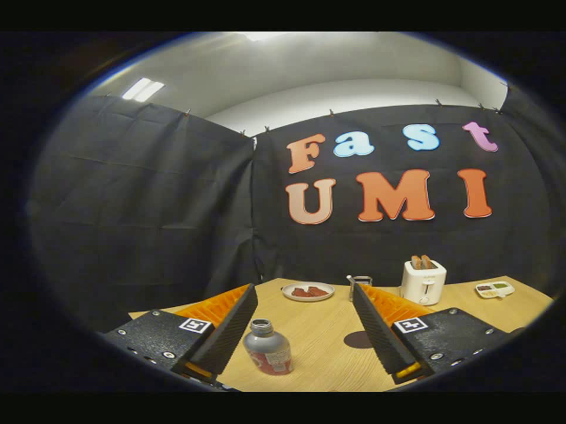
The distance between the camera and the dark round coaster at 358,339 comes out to 14 inches.
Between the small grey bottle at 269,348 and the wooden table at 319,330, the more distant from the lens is the wooden table.
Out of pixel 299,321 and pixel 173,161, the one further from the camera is pixel 173,161.
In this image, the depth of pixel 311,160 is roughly 48 inches.
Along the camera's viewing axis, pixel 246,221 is 55 inches out.
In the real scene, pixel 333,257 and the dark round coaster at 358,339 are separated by 28 inches, point to point.
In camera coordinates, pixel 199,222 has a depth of 43 inches.
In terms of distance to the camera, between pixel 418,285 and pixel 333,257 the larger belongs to pixel 333,257.
